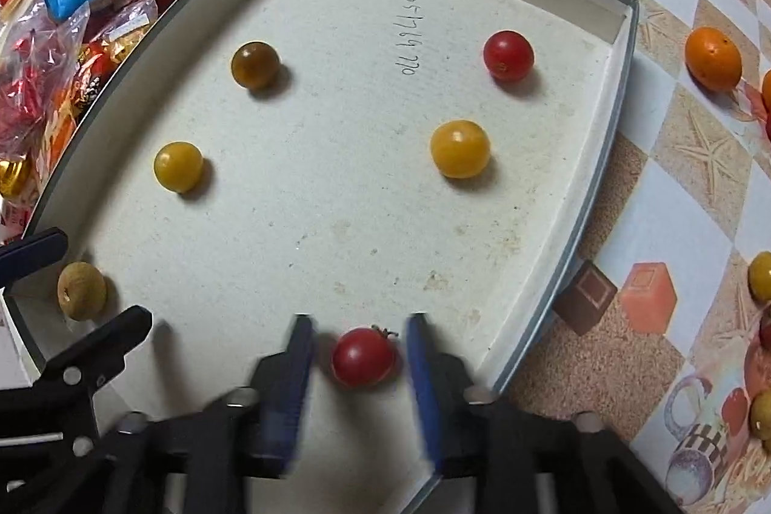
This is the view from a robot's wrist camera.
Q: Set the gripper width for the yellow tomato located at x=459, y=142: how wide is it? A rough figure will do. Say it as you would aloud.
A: Two centimetres.
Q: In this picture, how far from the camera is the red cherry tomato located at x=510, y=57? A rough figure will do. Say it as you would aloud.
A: Thirteen centimetres.
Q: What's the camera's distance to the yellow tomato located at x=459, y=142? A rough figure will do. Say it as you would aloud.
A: Twelve centimetres.
